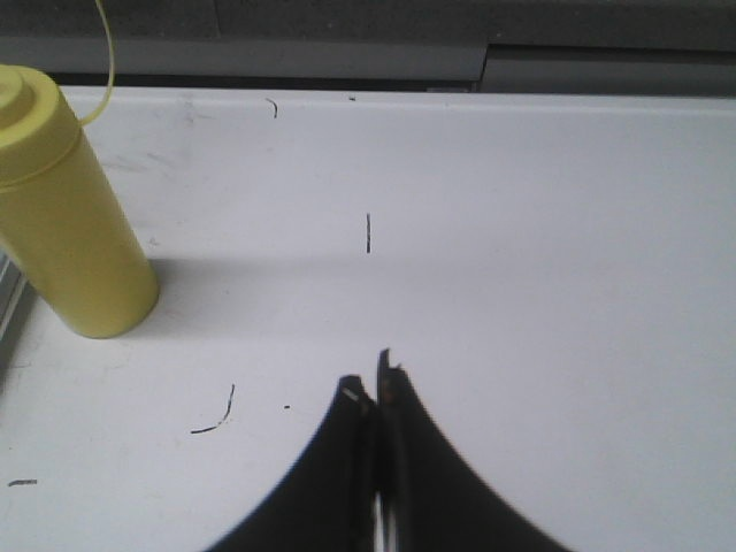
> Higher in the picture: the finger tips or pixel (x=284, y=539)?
The finger tips.
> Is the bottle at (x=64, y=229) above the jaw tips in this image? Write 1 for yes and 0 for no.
1.
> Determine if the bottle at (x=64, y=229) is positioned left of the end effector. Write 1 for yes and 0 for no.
1
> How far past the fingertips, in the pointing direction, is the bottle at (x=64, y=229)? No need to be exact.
Roughly 7 inches.
